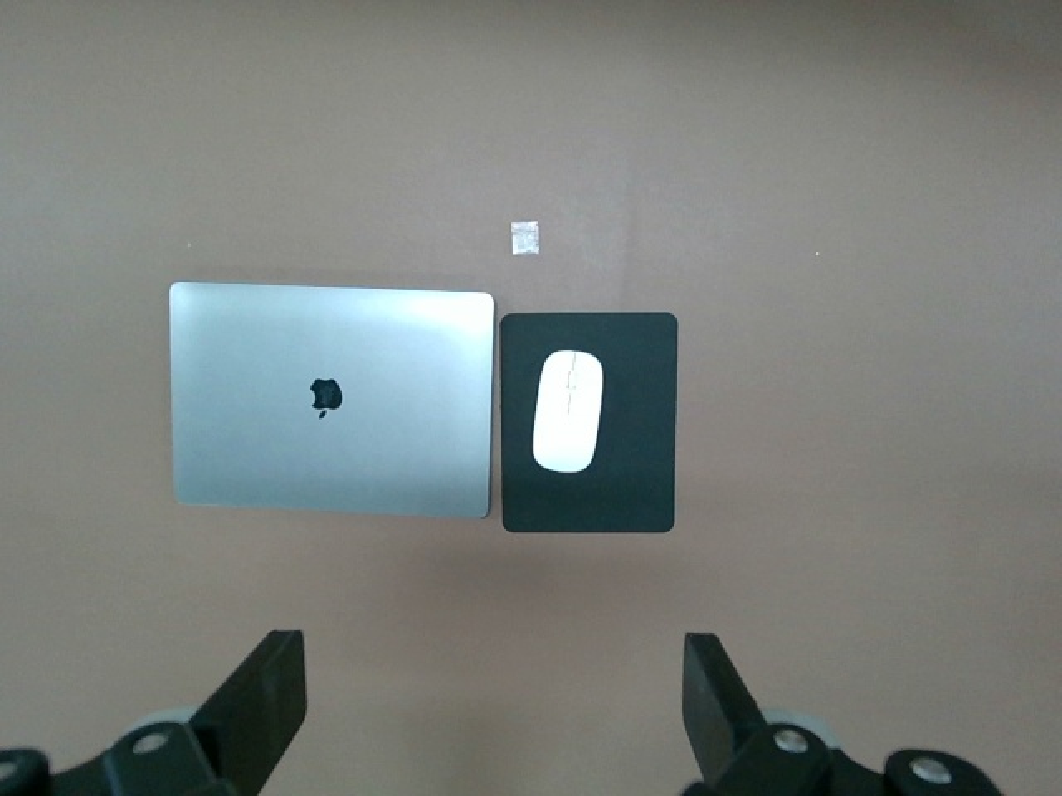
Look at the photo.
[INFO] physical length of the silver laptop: 303 mm
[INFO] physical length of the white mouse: 115 mm
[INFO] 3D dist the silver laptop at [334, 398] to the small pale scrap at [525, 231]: 235 mm
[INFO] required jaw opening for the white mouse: 59 mm
